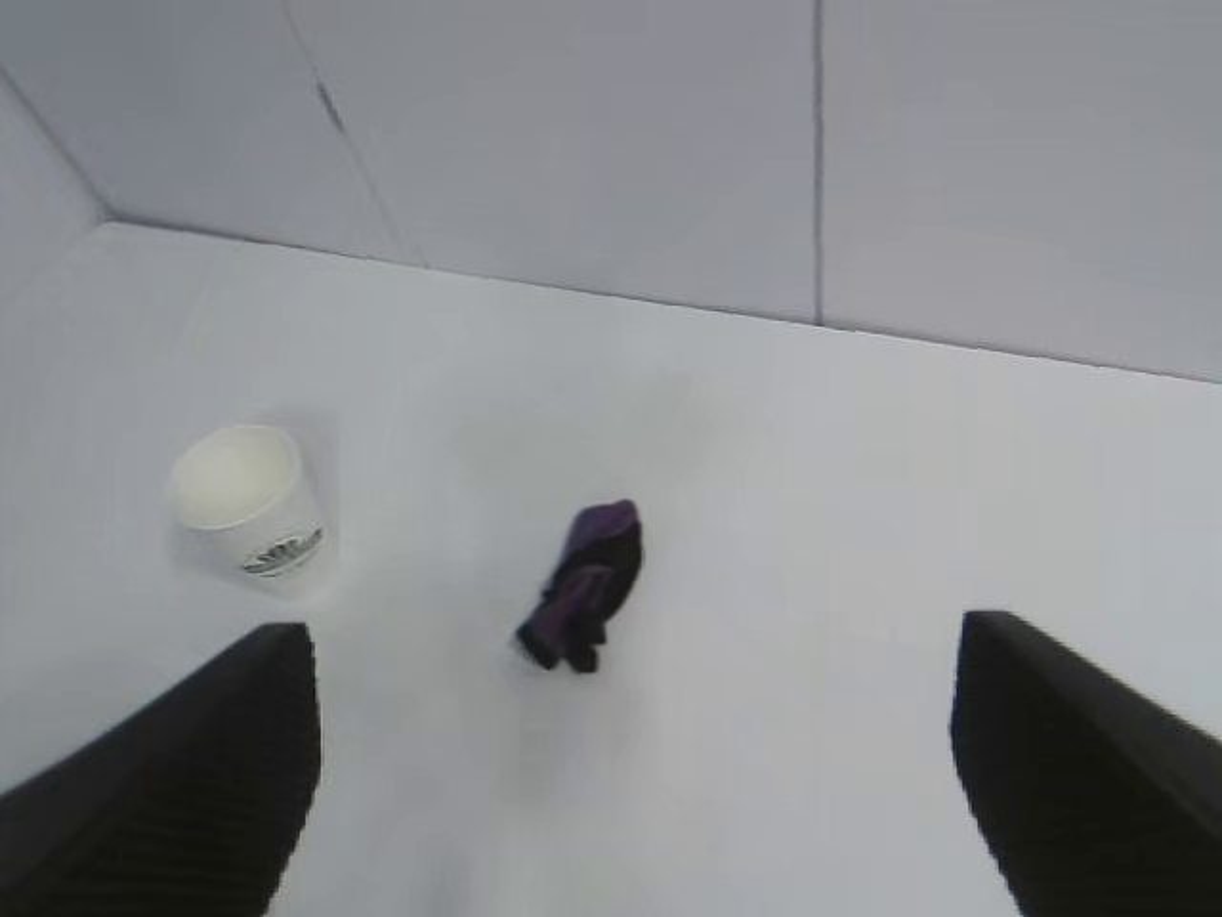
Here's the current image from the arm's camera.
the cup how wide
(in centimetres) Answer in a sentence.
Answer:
The width across the cup works out to 10.5 cm.
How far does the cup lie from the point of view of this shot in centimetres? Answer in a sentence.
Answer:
Looking through the camera, the cup is about 63.8 cm away.
